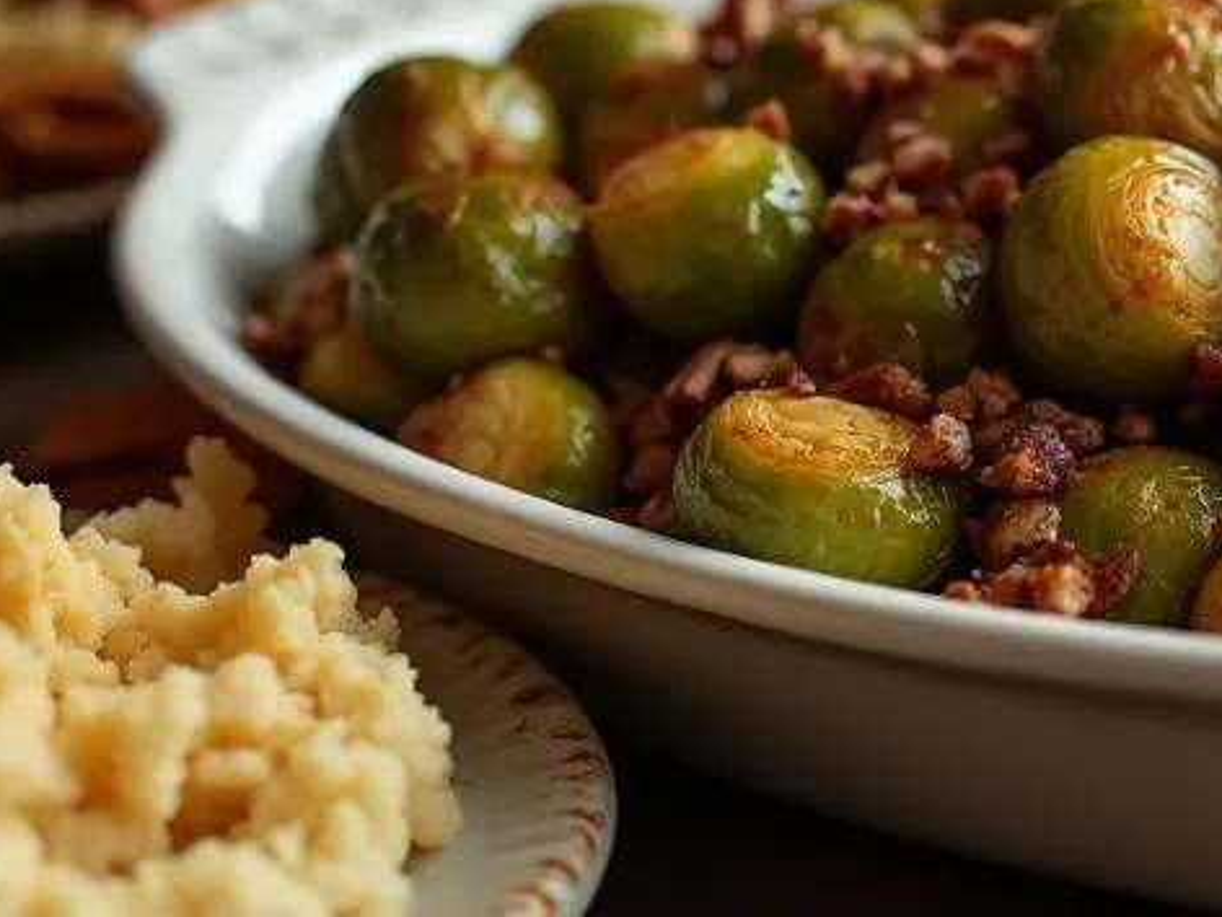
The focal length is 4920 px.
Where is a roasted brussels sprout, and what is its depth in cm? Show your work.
Position in the image: (819, 490)
Opposite edges: (677, 457), (961, 527)
Size in the image = sqrt((961 - 677)**2 + (527 - 457)**2) = 292 px
Actual size ~ 3.7 cm
Distance from the camera = focal length * actual size / size in the image = 4920 * 3.7 / 292 = 62.3 cm
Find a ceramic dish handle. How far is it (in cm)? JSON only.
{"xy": [353, 9], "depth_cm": 78.7}
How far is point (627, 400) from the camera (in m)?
0.67
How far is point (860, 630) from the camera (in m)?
0.61
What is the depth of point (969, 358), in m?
0.66
